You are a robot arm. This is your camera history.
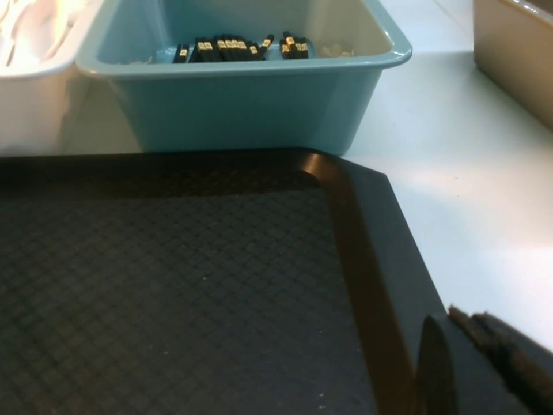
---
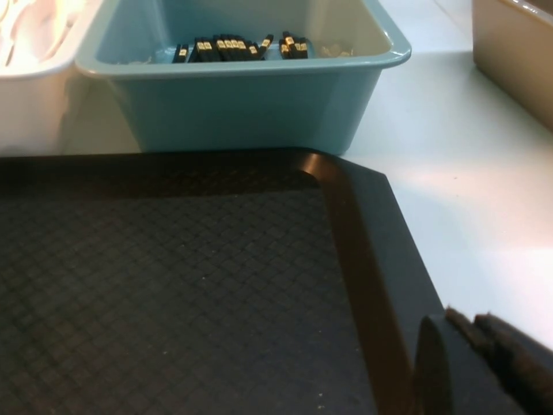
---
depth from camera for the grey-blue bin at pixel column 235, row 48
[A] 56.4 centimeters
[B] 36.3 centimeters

[A] 56.4 centimeters

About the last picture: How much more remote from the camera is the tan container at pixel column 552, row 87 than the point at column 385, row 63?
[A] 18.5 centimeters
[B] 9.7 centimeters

[B] 9.7 centimeters

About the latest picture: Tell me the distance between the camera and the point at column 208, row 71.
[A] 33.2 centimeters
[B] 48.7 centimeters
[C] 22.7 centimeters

[A] 33.2 centimeters

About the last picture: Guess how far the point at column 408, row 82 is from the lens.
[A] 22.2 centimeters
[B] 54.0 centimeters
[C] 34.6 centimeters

[B] 54.0 centimeters

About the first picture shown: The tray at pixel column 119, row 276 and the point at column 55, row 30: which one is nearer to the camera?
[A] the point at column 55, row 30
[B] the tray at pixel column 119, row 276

[B] the tray at pixel column 119, row 276

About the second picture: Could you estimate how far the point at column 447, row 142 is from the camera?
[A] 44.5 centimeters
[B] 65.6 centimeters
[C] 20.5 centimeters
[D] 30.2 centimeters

[A] 44.5 centimeters

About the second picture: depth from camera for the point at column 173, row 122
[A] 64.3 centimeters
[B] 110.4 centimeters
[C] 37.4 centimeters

[C] 37.4 centimeters

